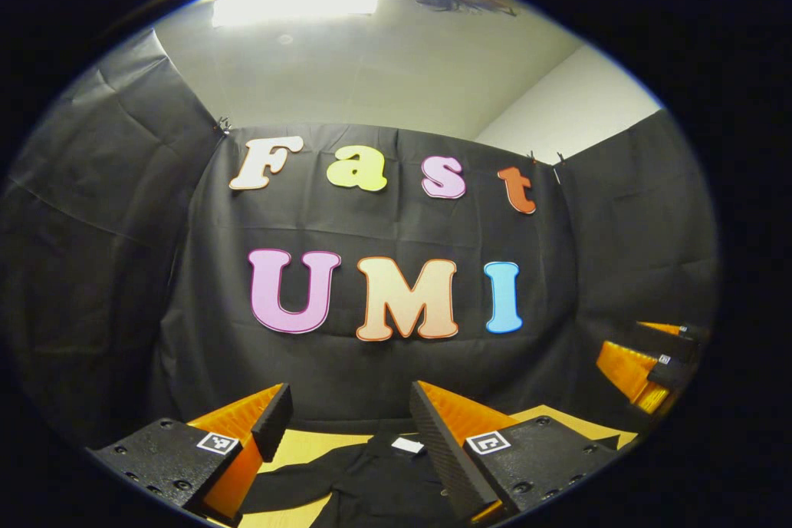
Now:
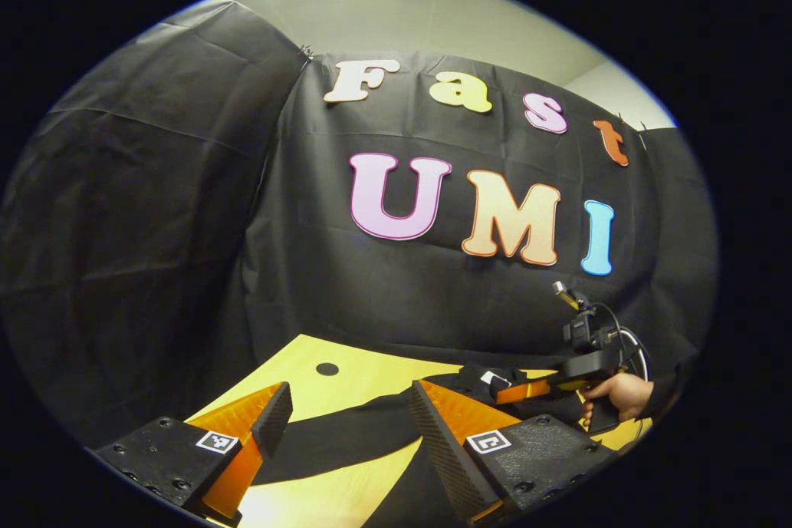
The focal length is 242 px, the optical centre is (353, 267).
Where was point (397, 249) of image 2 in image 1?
[297, 341]
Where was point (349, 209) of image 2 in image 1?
[250, 305]
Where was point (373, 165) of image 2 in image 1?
[269, 262]
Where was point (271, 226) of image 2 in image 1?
[184, 317]
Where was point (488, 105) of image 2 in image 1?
[382, 182]
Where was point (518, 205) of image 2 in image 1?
[411, 286]
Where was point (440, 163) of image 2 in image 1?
[330, 255]
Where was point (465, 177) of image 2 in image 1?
[355, 267]
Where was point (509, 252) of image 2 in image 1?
[405, 333]
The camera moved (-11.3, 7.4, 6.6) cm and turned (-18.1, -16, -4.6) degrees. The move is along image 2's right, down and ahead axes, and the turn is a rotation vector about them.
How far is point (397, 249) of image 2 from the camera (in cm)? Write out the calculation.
Same point in image 1: (297, 341)
Lens distortion: too large to triangulate
Depth: about 70.1 cm
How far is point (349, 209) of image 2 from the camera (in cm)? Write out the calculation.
Same point in image 1: (250, 305)
Lens distortion: too large to triangulate
Depth: about 73.3 cm
